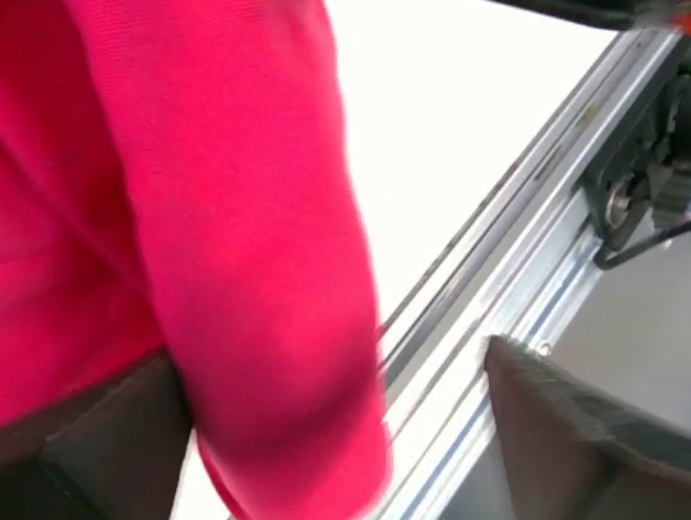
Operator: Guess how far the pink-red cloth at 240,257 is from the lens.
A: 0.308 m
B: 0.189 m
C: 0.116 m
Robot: C
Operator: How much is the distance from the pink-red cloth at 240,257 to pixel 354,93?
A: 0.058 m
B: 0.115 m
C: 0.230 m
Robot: B
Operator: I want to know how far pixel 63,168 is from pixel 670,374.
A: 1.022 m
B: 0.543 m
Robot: B
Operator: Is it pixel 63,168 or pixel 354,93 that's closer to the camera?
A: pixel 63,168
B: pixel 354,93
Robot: A
